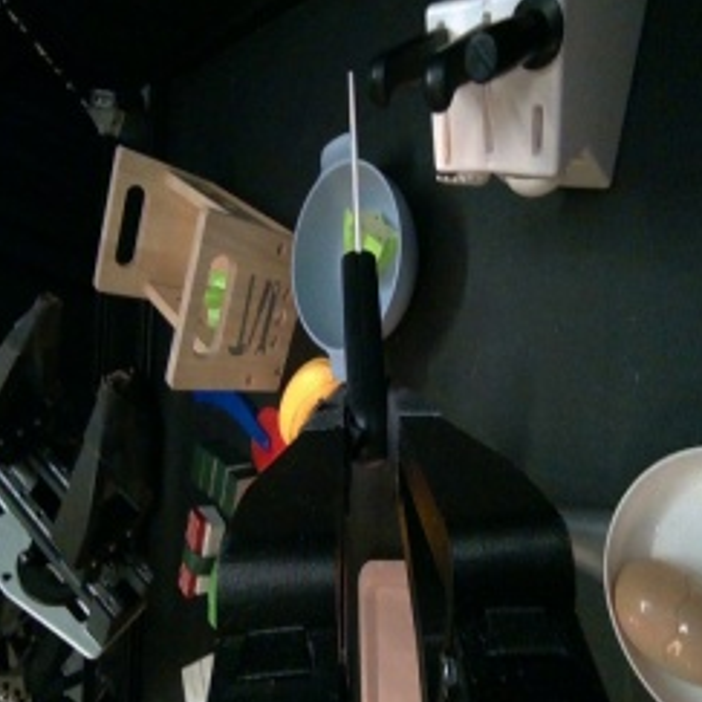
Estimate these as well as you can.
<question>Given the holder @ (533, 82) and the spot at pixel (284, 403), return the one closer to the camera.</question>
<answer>The holder @ (533, 82), by the look of it.</answer>
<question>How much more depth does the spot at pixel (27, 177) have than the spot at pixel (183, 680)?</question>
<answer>Around 185mm, I think.</answer>
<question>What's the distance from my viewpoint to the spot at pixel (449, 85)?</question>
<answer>I'd say 188mm.</answer>
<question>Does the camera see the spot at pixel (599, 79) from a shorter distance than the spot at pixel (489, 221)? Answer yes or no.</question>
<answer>Yes.</answer>
